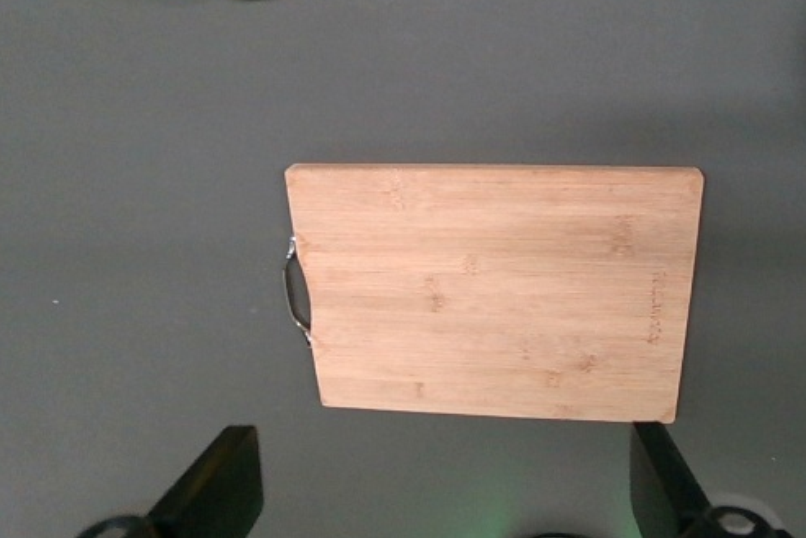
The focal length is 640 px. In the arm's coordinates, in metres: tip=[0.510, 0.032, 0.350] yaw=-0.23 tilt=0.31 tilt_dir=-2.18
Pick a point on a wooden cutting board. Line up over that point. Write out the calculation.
Wooden cutting board: pixel (476, 290)
Where the gripper would land: (525, 138)
Gap right in the picture: about -0.042 m
Gap up in the picture: about -0.129 m
Picture right, in the arm's axes = (cos(yaw), sin(yaw)) = (cos(-0.23), sin(-0.23)) = (0.974, -0.228)
Picture up, in the arm's axes = (-sin(yaw), cos(yaw)) = (0.228, 0.974)
Move = gap right * picture right + gap up * picture up = -0.042 * (0.974, -0.228) + (-0.129) * (0.228, 0.974) = (-0.070, -0.116) m
New position = tip + move = (0.510, 0.032) + (-0.070, -0.116) = (0.440, -0.084) m
Distance to move = sqrt((-0.070)^2 + (-0.116)^2) = 0.135 m
Already lined up (within 0.02 m)? 0.135 >= 0.02, so no
